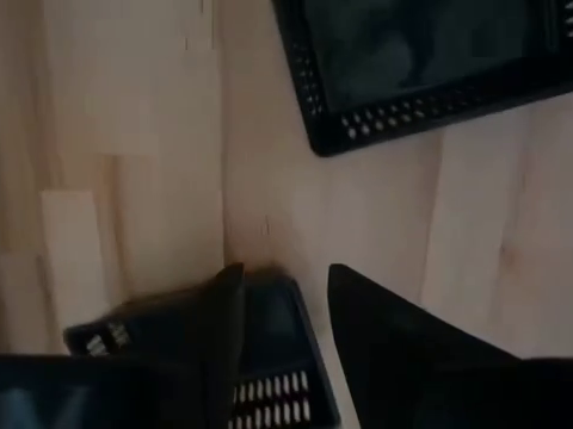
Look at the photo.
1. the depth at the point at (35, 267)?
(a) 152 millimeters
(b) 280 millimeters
(b) 280 millimeters
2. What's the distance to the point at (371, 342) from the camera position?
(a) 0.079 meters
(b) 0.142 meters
(a) 0.079 meters
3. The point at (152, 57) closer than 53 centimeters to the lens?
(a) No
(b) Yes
(b) Yes
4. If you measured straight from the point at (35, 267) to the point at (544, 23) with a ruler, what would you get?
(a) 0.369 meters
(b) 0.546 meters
(a) 0.369 meters
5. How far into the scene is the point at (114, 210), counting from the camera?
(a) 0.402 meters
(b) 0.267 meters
(b) 0.267 meters
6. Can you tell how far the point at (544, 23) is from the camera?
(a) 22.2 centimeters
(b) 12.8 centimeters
(a) 22.2 centimeters
